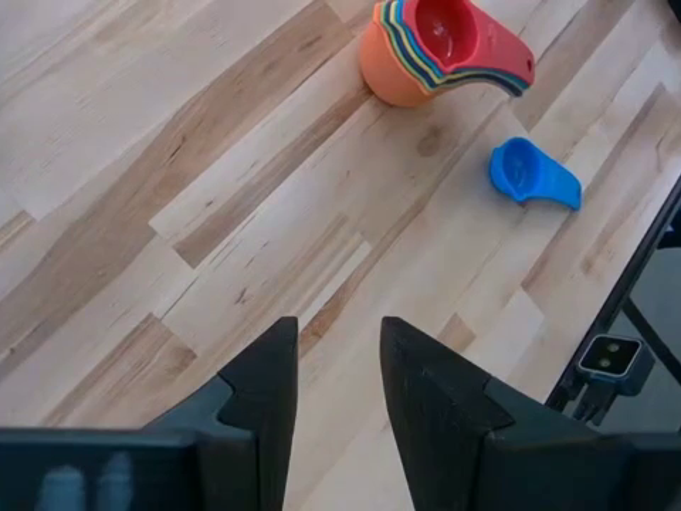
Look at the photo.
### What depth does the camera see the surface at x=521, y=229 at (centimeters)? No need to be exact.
~45 cm

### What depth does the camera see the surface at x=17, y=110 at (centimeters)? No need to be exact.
~27 cm

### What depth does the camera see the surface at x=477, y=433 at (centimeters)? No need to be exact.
~6 cm

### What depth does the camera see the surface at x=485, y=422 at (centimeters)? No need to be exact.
~6 cm

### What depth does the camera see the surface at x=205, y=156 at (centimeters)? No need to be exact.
~32 cm

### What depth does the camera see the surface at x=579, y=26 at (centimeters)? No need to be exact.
~52 cm

